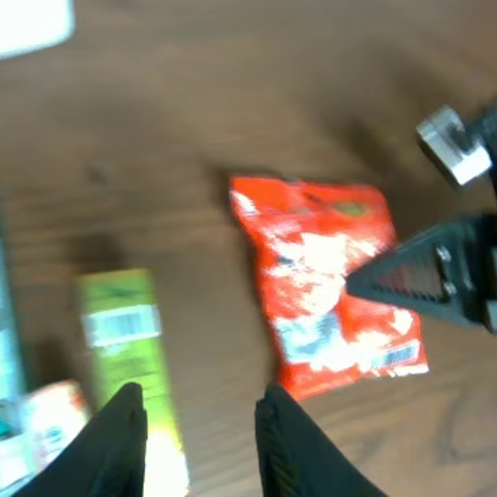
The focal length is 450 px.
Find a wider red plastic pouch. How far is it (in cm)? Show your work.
Pixel: (319, 227)
Endpoints: (304, 183), (356, 379)
Span in the image = √((356 - 304)² + (379 - 183)²) = 203 px
Physical span ≈ 15.1 cm
Depth = focal length · physical span / span in the image = 450 · 15.1 / 203 = 33.5 cm
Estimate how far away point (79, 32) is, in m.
0.39
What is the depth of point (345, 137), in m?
0.42
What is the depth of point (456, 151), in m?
0.27
